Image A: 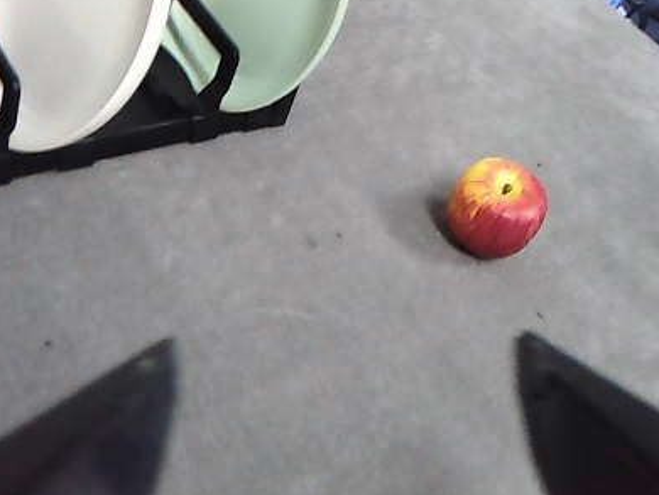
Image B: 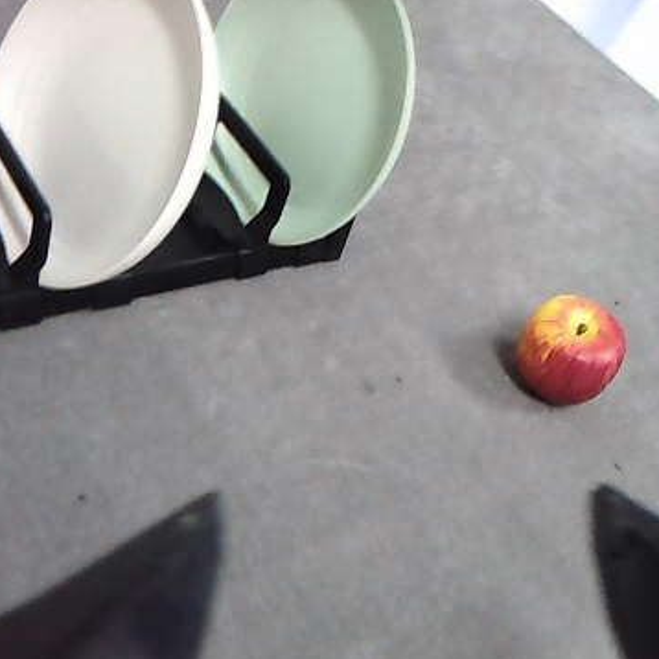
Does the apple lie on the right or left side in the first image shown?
right

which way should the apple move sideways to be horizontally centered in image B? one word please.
left

